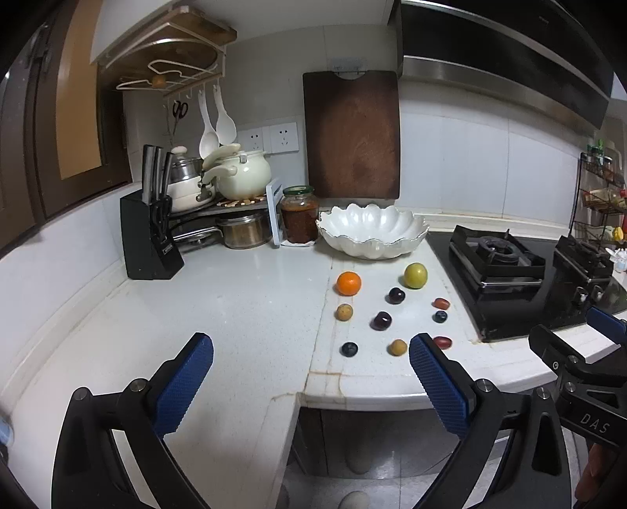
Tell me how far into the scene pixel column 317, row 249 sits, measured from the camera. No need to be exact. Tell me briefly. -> 24 inches, roughly.
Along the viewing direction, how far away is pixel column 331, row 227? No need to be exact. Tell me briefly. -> Looks like 25 inches.
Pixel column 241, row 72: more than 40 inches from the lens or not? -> nope
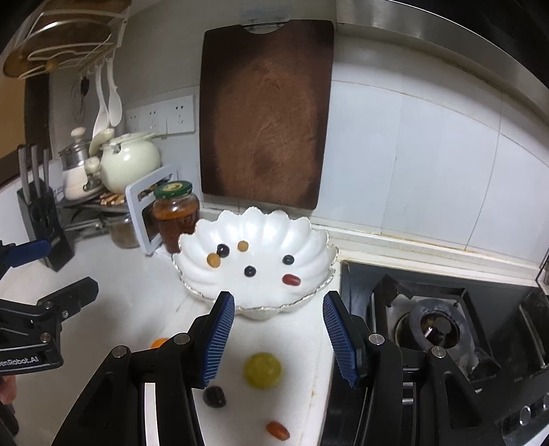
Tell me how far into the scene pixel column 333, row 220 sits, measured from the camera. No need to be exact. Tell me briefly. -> 19 inches, roughly.
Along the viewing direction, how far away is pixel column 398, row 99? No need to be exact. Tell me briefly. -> Looks like 13 inches.
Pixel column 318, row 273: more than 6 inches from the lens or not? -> yep
